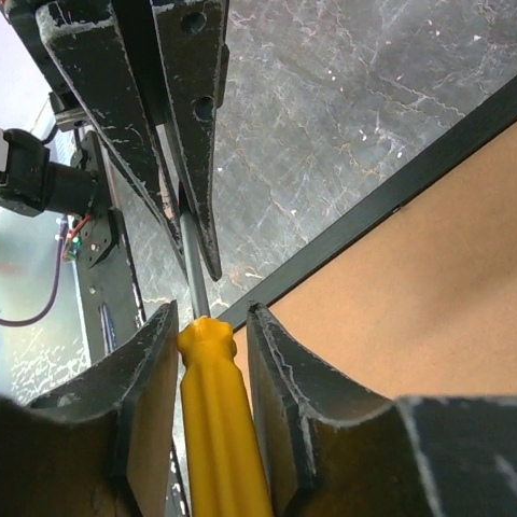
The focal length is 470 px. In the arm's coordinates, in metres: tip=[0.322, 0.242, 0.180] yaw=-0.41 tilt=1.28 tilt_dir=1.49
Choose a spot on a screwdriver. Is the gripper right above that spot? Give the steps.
Screwdriver: pixel (231, 492)
Spot straight below the gripper: (420, 337)
Error right in the image ≈ 0.033 m, ignoring height (the point only appears left of the landing spot because of the viewpoint)
Error up in the image ≈ -0.044 m
Image right, in the arm's axes = (cos(yaw), sin(yaw)) = (cos(-0.41), sin(-0.41)) = (0.917, -0.399)
Image up, in the arm's axes = (-sin(yaw), cos(yaw)) = (0.399, 0.917)
Move = error right × image right + error up × image up = 0.033 × (0.917, -0.399) + (-0.044) × (0.399, 0.917) = (0.013, -0.054) m
Goal = tip + move = (0.322, 0.242) + (0.013, -0.054) = (0.335, 0.188) m
Distance to move = √(0.013² + (-0.054)²) = 0.056 m
Lined up (within 0.02 m)? 0.056 ≥ 0.02, so no
